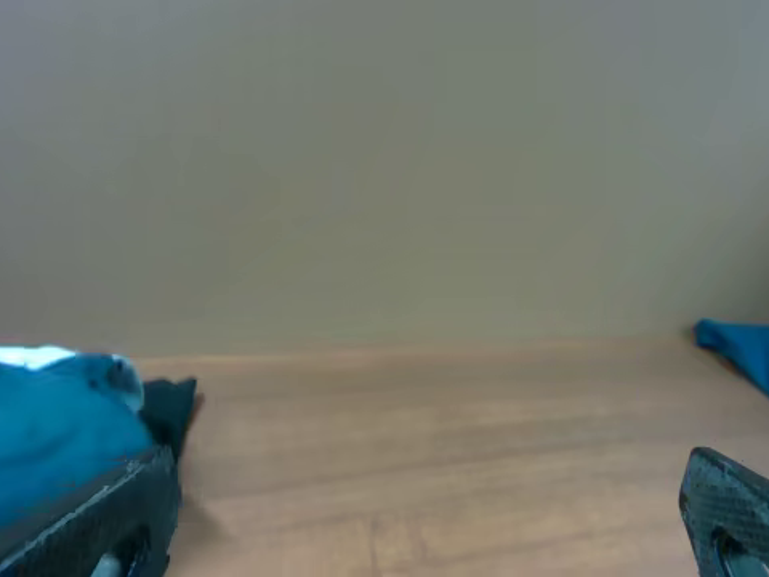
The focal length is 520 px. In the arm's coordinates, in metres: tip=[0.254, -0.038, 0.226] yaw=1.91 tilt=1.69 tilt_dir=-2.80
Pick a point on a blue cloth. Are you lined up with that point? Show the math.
Blue cloth: at (29, 430)
Spot straight below the gripper: below the picture
Gap right in the picture ≈ -0.226 m
Gap up in the picture ≈ 0.178 m
Picture right, in the arm's axes = (cos(yaw), sin(yaw)) = (cos(1.91), sin(1.91)) = (-0.333, 0.943)
Picture up, in the arm's axes = (-sin(yaw), cos(yaw)) = (-0.943, -0.333)
Move = gap right · picture right + gap up · picture up = -0.226 · (-0.333, 0.943) + 0.178 · (-0.943, -0.333) = (-0.093, -0.272) m
New position = tip + move = (0.254, -0.038) + (-0.093, -0.272) = (0.161, -0.310) m
Length of the move = √((-0.093)² + (-0.272)²) = 0.287 m
Lined up (within 0.02 m)? 0.287 ≥ 0.02, so no
